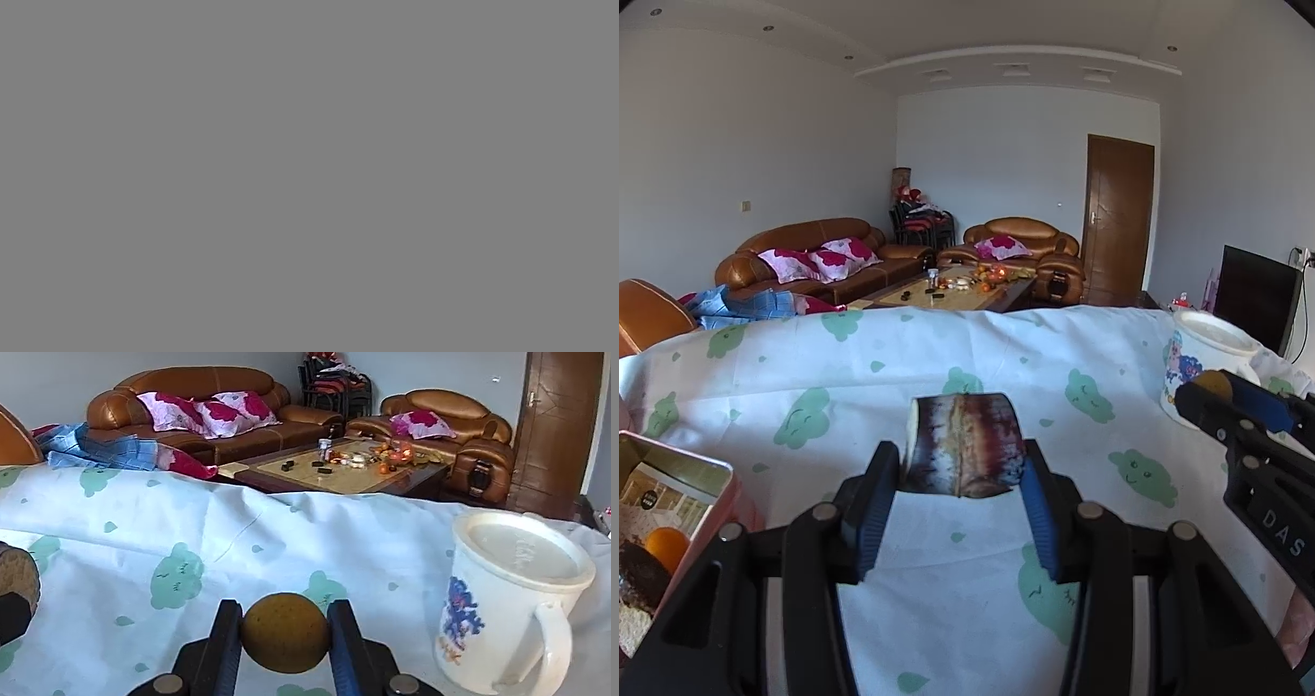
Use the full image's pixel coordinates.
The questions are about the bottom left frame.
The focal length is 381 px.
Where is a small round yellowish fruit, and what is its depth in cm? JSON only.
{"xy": [285, 633], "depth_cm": 10.6}
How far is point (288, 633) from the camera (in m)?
0.11
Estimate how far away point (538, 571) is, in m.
0.18
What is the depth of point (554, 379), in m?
2.98
